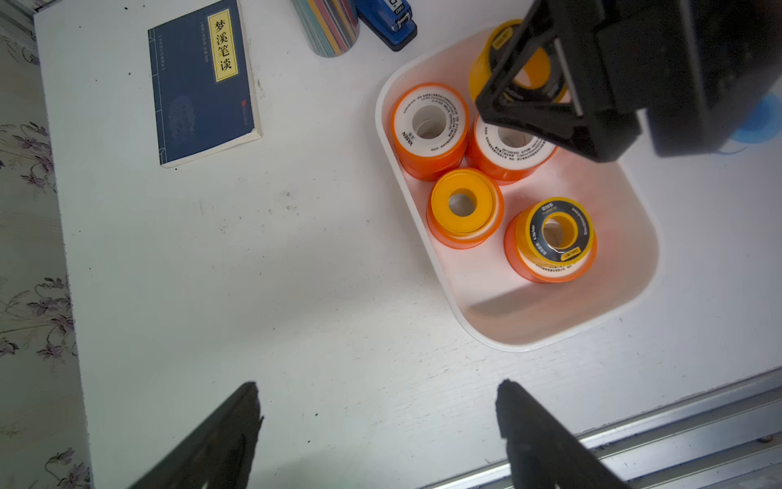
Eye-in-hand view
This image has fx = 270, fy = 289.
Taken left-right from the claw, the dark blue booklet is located 23 cm left.
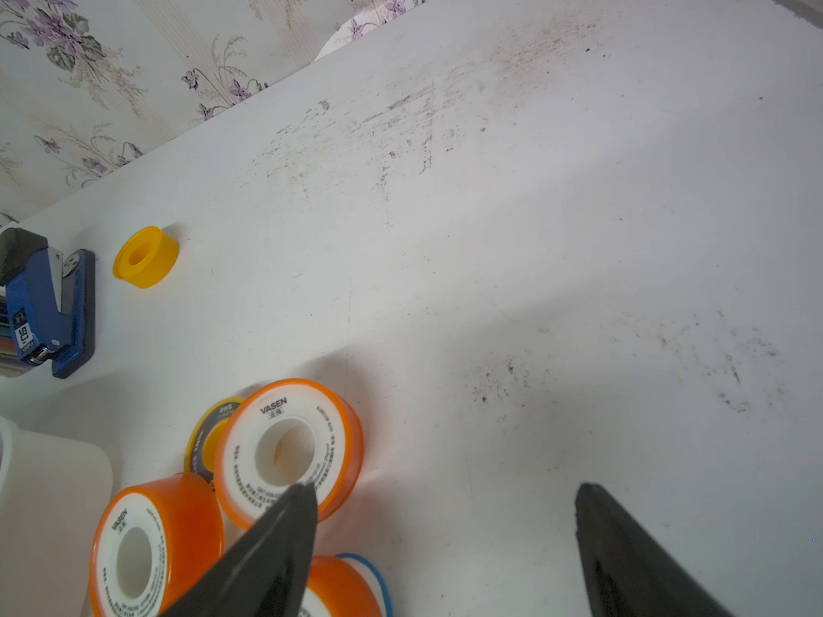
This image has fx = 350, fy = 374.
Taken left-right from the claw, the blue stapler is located 37 cm left.
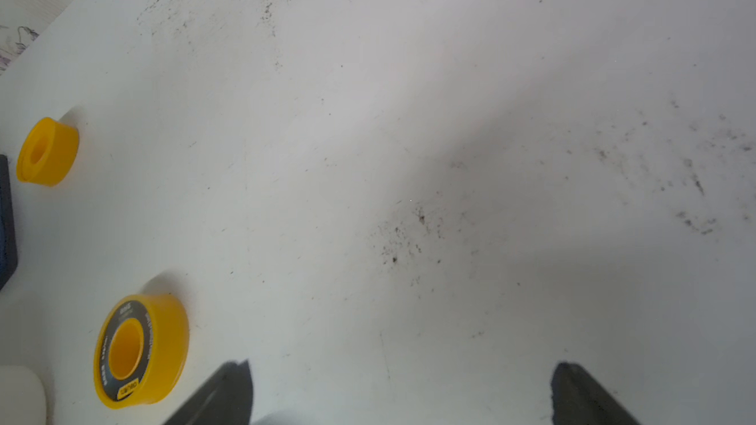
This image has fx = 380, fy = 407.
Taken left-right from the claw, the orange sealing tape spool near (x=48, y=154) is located 29 cm left.
